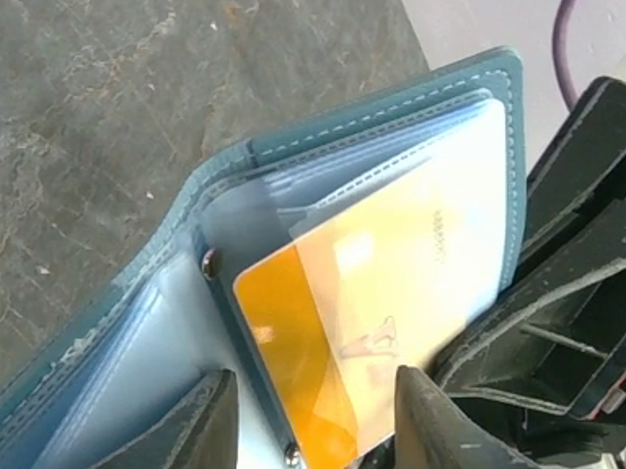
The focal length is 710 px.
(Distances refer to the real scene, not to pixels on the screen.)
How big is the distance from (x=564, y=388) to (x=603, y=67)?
493mm

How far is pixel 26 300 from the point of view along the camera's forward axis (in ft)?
0.895

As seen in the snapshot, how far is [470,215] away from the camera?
0.156 metres

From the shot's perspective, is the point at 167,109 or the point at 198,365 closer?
the point at 198,365

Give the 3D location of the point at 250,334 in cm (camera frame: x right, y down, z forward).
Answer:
(-1.2, 2.0, 13.7)

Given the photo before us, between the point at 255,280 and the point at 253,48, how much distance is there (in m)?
0.330

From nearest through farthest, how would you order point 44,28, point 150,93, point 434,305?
point 434,305 < point 44,28 < point 150,93

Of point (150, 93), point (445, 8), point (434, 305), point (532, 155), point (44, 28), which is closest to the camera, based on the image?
point (434, 305)

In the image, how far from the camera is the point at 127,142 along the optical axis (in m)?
0.335

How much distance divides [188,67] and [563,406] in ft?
0.847

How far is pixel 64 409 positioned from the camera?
115mm

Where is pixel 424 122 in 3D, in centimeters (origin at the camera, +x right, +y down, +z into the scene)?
(2.2, -2.2, 14.0)

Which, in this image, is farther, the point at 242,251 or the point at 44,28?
the point at 44,28

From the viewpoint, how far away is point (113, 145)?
32.7 centimetres

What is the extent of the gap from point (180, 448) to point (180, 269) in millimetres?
41

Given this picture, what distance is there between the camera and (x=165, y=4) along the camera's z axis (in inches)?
14.92

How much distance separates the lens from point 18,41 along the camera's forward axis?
0.297 meters

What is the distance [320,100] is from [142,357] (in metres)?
0.382

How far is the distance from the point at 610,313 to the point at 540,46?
48.3cm

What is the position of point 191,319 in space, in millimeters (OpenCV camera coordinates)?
(-23, 16, 132)

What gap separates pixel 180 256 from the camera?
13.0 centimetres

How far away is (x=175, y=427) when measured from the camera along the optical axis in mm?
105

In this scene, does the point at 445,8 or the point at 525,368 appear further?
the point at 445,8
